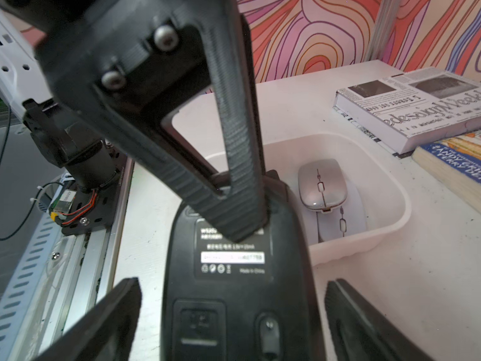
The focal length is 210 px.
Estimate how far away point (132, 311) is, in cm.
9.2
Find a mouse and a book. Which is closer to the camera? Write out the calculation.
Mouse: at (322, 187), depth ≈ 27.1 cm
Book: at (417, 107), depth ≈ 39.1 cm
Compare the depths: 27.1 < 39.1
Closer: mouse
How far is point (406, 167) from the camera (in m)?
0.35
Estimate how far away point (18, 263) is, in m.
0.29
